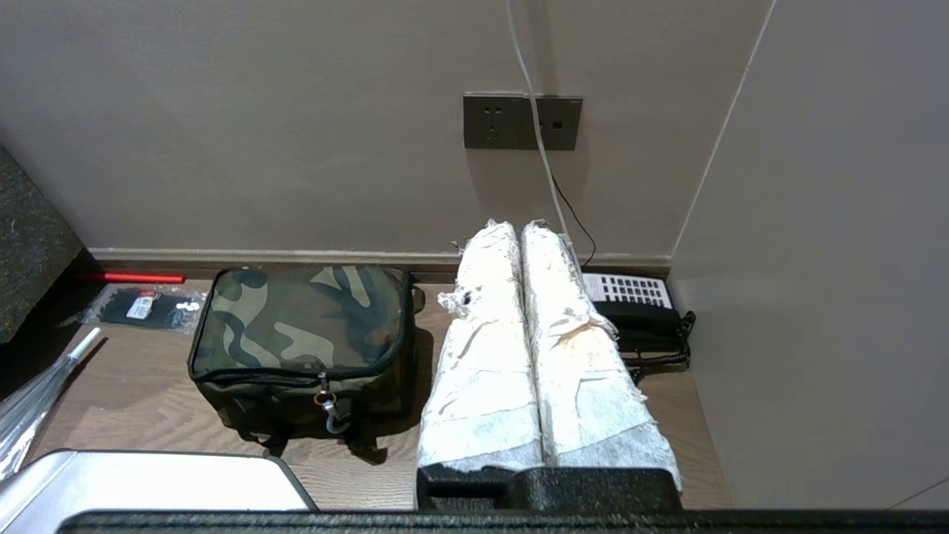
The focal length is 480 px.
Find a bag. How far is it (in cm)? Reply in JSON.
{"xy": [301, 362], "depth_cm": 68.1}
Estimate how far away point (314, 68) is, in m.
0.692
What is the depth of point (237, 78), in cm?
70.4
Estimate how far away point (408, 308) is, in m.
0.757
